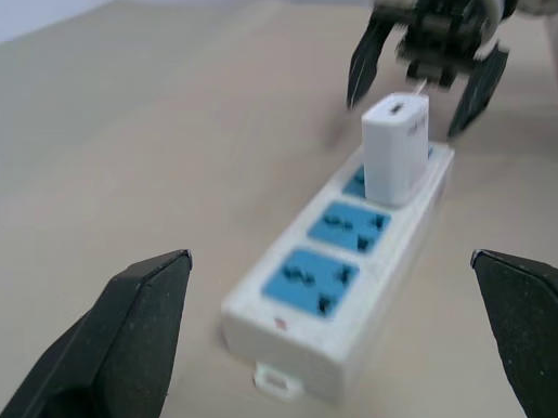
The camera's distance to the power strip comes out to 7.2 in.
From one end to the other, the white charger at column 394, row 123 is roughly 2.4 in.
